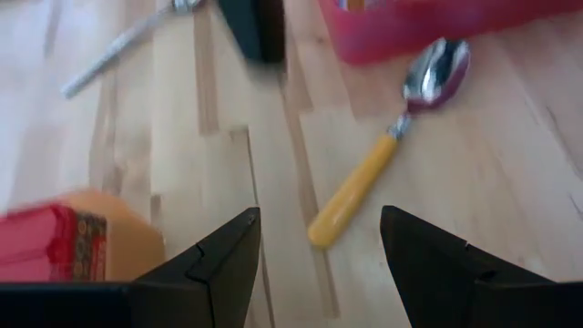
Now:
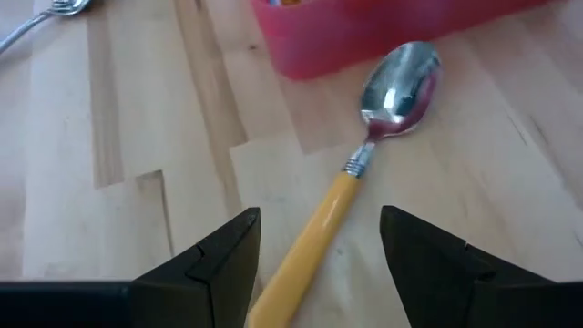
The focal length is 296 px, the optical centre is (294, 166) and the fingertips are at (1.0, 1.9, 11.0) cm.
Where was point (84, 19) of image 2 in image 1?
[192, 15]
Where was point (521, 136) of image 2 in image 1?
[534, 119]
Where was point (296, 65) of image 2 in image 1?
[355, 54]
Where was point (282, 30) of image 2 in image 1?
[348, 27]
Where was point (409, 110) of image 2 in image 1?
[440, 92]
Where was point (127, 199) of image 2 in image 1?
[222, 146]
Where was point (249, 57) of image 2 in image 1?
[317, 48]
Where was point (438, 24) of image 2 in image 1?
[474, 25]
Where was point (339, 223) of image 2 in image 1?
[380, 171]
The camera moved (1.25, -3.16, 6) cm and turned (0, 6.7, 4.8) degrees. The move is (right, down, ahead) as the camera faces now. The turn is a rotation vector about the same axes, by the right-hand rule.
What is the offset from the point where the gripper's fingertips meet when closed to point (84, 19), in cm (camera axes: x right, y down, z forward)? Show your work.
Match in image 1: (192, 15)
Lens distortion: small
With the camera's turn undone = (192, 15) rotated by (0, -6.7, -4.8) degrees = (138, 18)
Parallax in x = 138 − 84 = 54 px
Pixels from centre = 138 − 294 = -156 px
Depth = (focal length × move right − pixels from centre × move ahead) / parallax = (296 × 1.25 − (-156) × 6) / 54 = (370 − (-936)) / 54 = 1306 / 54 = 24.2 cm
Right of the camera ≈ -17.4 cm
Down from the camera ≈ -12.2 cm
From the fingertips = (right, down, depth) − fingertips = (-17.4, -12.2, 24.2) − (1.0, 1.9, 11.0) = (-18.4, -14.1, 13.2) cm
If I closed now, would that point be between the fingertips? no
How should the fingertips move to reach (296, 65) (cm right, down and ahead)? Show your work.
Match in image 1: (355, 54)
Lens distortion: small, but the shift is too small to rely on once the turn is undone
Depth ≈ 19.7 cm
Right of the camera = (x − centre x) × depth / focal length = (296 − 294) × 19.7 / 296 = 0.1 cm
Down from the camera = (y − centre y) × depth / focal length = (65 − 166) × 19.7 / 296 = -6.7 cm
From the fingertips = (right, down, depth) − fingertips = (0.1, -6.7, 19.7) − (1.0, 1.9, 11.0) = (-0.9, -8.6, 8.7) cm
If I closed now, would that point be between the fingertips? no
